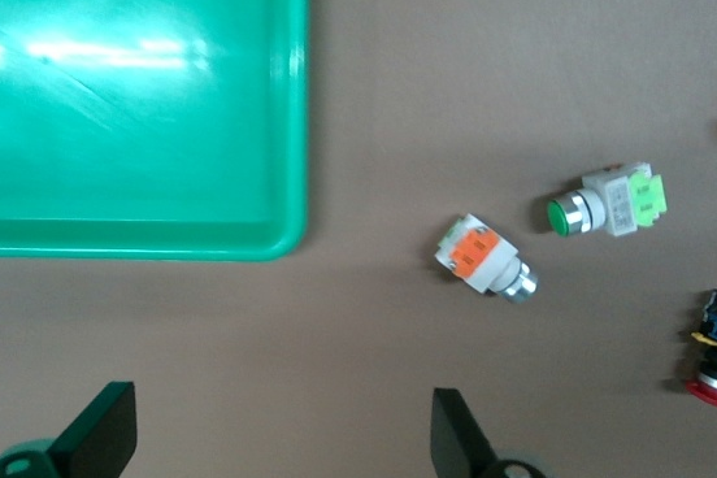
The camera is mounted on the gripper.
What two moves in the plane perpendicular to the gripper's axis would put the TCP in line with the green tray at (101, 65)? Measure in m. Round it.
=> 0.13 metres left and 0.15 metres up
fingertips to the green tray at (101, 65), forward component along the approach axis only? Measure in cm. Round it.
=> 17 centimetres
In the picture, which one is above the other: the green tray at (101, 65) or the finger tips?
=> the green tray at (101, 65)
